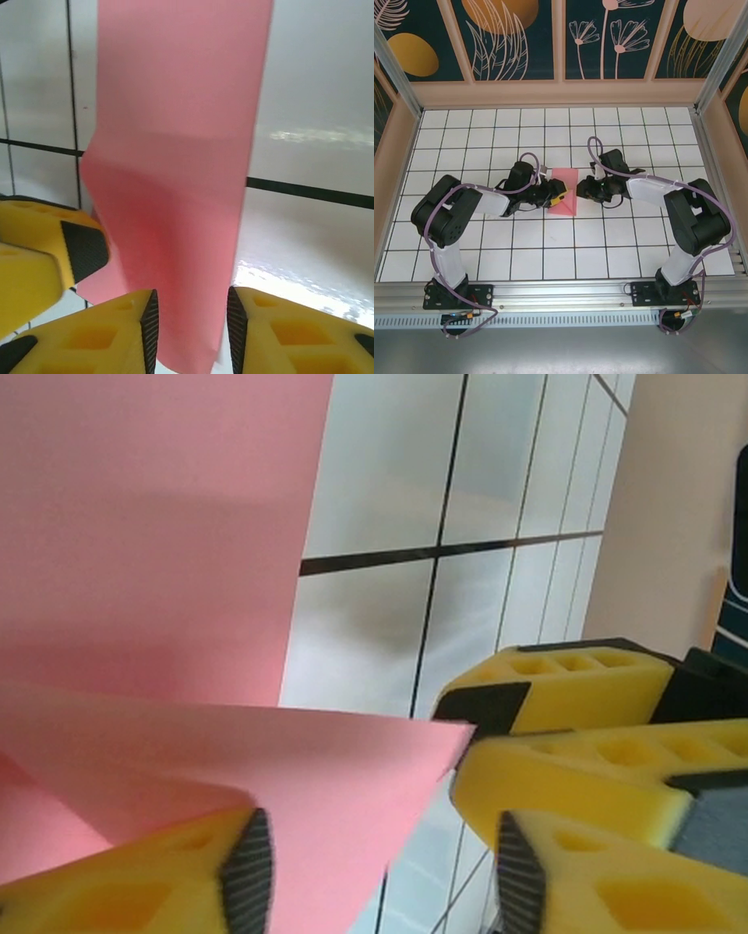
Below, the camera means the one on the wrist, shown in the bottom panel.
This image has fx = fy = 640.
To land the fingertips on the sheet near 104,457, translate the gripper 0.040 m left, 0.051 m up and 0.022 m forward.
